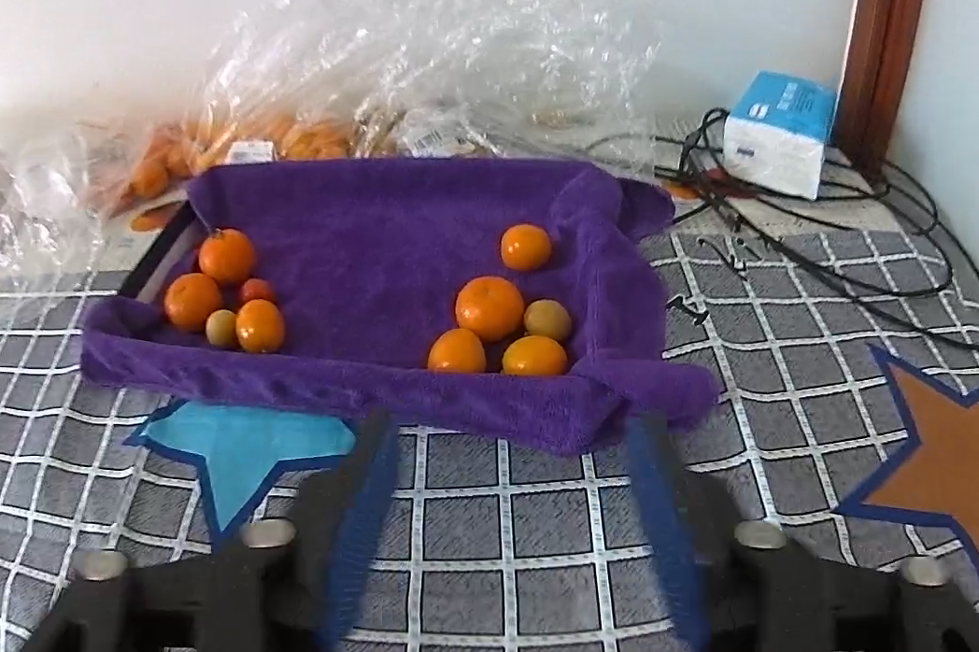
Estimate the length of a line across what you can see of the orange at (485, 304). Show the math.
Physical size ≈ 3.9 cm
Edge pixels: (460, 290), (519, 324)
Apparent size = sqrt((519 - 460)^2 + (324 - 290)^2) = 68 px
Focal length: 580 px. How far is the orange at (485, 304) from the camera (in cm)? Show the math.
Depth = focal length * physical size / apparent size = 580 * 3.9 / 68 = 33.3 cm
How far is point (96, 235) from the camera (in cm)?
37.2
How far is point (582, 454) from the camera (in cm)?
28.3
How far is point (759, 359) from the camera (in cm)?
31.8
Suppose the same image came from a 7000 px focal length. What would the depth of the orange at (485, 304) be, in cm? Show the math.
Depth = focal length * physical size / apparent size = 7000 * 3.9 / 68 = 401.5 cm
